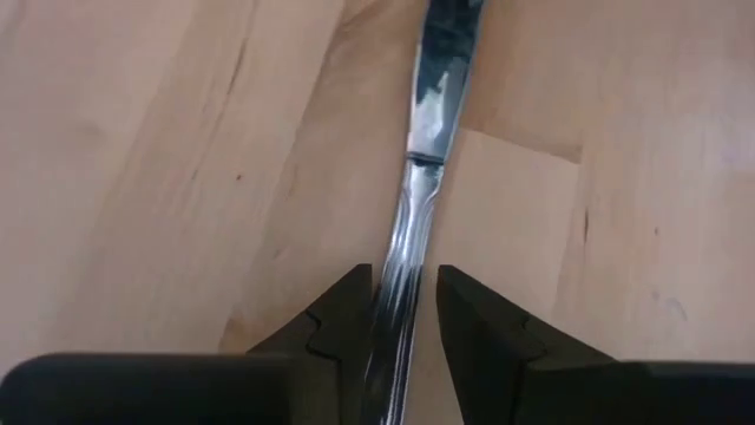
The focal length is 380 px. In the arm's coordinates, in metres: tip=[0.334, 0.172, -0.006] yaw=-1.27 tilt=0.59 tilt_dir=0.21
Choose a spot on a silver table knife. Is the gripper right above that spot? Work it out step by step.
Silver table knife: pixel (413, 190)
Spot straight below the gripper: (410, 280)
Gap right in the image: about 0.002 m
Gap up in the image: about 0.027 m
Image right, in the arm's axes = (cos(yaw), sin(yaw)) = (cos(-1.27), sin(-1.27)) = (0.296, -0.955)
Image up, in the arm's axes = (-sin(yaw), cos(yaw)) = (0.955, 0.296)
Move = gap right * image right + gap up * image up = 0.002 * (0.296, -0.955) + 0.027 * (0.955, 0.296) = (0.026, 0.006) m
Target = tip + move = (0.334, 0.172) + (0.026, 0.006) = (0.360, 0.178) m
Distance to move = sqrt(0.026^2 + 0.006^2) = 0.027 m
Lined up (within 0.02 m)? 0.027 >= 0.02, so no
